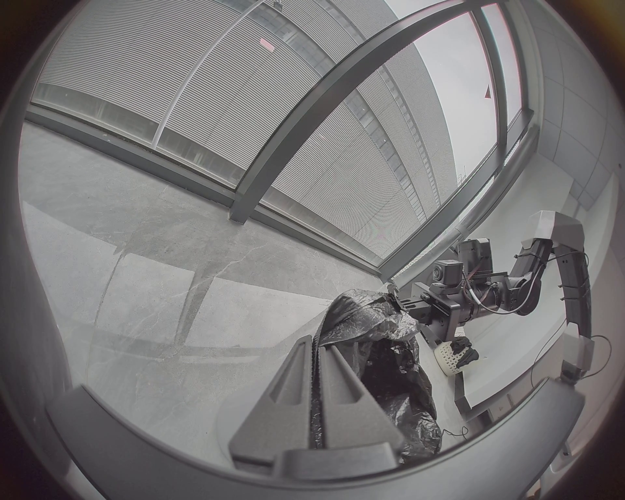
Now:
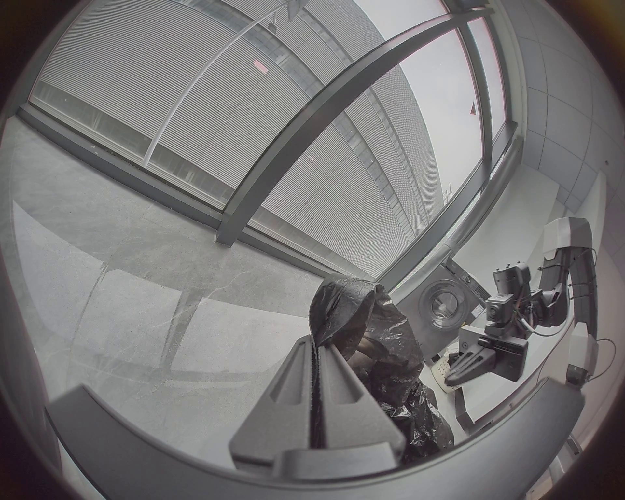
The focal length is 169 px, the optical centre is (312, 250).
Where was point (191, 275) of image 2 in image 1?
[207, 250]
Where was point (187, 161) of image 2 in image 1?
[195, 143]
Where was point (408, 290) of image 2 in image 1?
[415, 272]
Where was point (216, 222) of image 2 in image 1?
[229, 200]
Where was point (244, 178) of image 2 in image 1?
[255, 158]
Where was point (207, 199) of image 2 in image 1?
[218, 179]
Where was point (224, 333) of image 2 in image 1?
[238, 303]
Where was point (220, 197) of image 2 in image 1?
[230, 177]
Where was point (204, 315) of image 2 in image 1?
[220, 287]
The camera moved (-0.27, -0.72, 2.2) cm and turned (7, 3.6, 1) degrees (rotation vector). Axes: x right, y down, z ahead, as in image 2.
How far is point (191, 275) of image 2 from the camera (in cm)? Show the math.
Match in image 1: (207, 250)
Lens distortion: too large to triangulate
Depth ≈ 37.8 cm
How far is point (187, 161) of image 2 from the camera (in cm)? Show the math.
Match in image 1: (195, 143)
Lens distortion: too large to triangulate
Depth ≈ 48.2 cm
